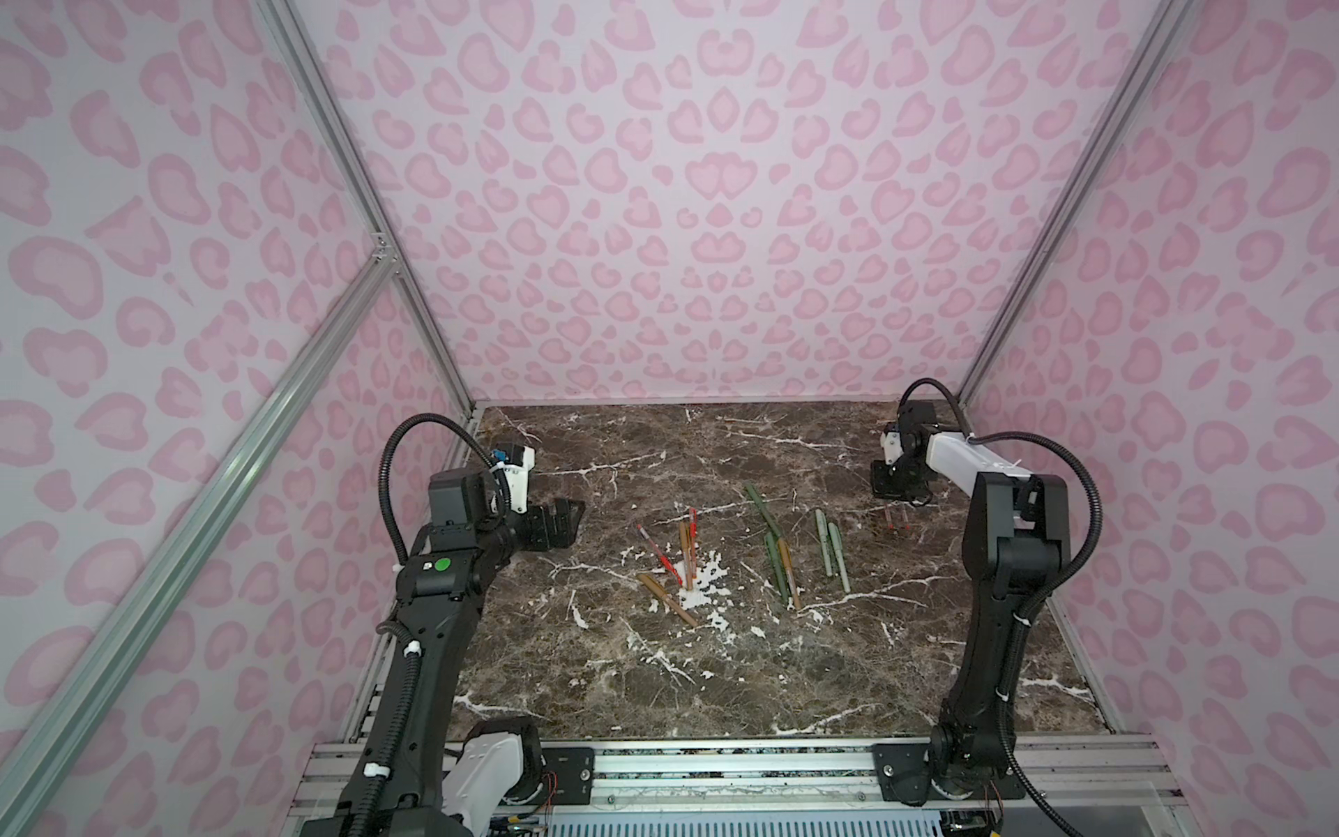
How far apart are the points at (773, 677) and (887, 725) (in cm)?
17.9
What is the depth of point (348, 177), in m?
0.839
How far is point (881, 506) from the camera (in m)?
1.046
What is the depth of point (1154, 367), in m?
0.777
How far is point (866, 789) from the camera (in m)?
0.738
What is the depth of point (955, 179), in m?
0.893
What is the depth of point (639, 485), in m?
1.084
